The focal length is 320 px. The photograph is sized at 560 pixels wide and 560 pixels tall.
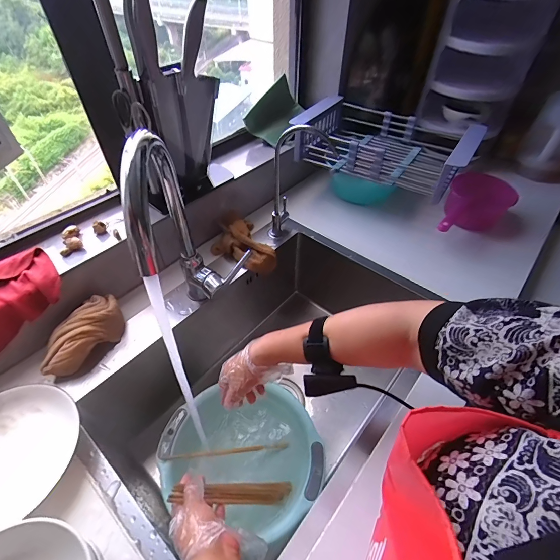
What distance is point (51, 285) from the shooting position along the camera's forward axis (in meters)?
0.504

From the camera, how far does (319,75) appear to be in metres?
1.009

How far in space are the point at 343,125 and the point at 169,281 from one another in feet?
2.065

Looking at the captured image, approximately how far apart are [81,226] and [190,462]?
459 mm

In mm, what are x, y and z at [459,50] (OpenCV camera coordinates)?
(415, -531, 748)

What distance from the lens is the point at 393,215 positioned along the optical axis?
0.808 m

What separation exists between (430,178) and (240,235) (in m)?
0.444

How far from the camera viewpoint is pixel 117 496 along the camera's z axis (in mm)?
405

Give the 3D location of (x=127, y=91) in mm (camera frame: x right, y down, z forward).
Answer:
(-233, -289, 496)

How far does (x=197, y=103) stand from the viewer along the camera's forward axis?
1.958 ft

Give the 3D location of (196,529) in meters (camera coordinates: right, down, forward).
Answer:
(-0.095, 0.284, 0.368)

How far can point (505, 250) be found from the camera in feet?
2.578

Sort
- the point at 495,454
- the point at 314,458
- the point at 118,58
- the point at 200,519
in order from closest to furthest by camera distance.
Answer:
the point at 495,454, the point at 200,519, the point at 118,58, the point at 314,458

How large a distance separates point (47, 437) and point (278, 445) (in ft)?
1.246

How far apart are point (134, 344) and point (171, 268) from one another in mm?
159

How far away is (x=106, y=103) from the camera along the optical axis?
0.535m

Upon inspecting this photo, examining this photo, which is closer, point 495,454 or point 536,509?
point 536,509

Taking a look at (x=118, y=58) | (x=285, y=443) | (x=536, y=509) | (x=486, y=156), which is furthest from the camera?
(x=486, y=156)

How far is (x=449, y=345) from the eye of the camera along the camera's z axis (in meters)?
0.312

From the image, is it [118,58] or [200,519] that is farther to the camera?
[118,58]

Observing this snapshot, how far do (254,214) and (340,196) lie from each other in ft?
0.800

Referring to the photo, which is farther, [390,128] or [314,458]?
[390,128]

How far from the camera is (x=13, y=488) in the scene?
1.288 ft
